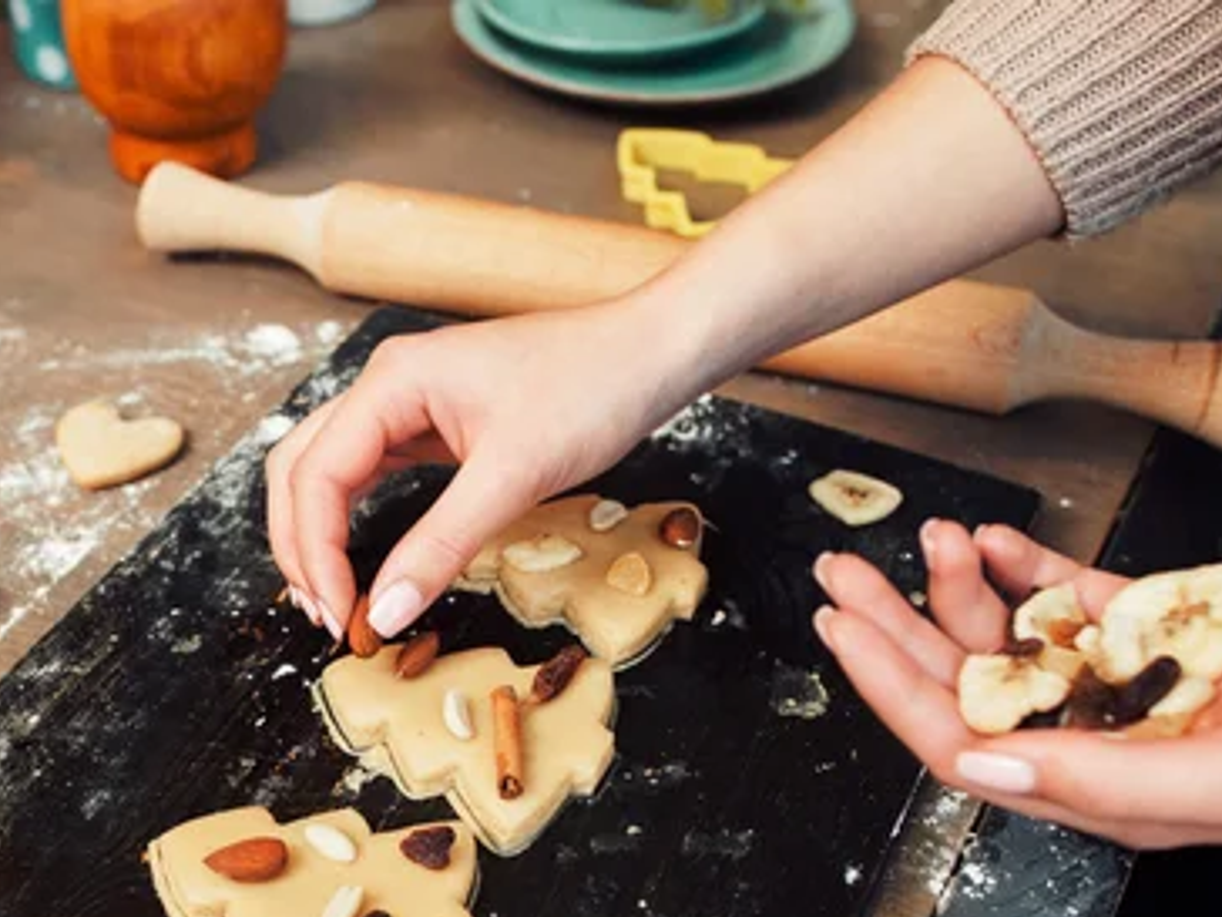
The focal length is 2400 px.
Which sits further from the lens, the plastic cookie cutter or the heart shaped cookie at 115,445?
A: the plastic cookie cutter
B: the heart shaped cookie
A
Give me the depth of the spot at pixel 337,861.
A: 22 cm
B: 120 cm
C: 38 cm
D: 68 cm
D
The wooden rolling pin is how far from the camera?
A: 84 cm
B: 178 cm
A
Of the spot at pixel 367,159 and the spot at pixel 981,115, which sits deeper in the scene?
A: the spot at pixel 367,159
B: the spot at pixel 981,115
A
